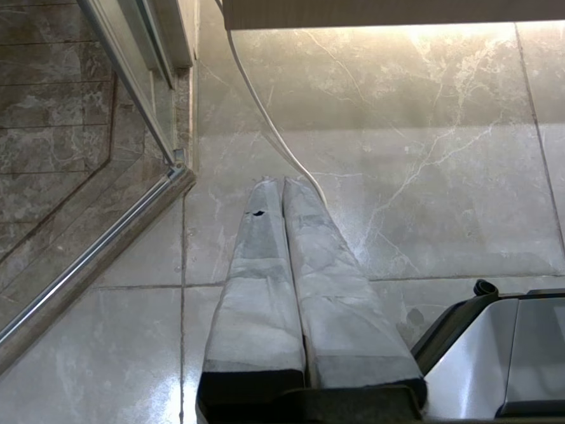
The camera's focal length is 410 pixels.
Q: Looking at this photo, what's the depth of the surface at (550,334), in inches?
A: 14.7 in.
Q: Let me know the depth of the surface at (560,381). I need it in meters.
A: 0.364 m.
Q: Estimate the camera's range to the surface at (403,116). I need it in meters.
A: 0.686 m.
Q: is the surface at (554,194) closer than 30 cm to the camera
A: No.
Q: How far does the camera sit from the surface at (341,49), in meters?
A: 0.709 m.
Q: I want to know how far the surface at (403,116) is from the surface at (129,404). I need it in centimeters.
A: 59.8 cm.
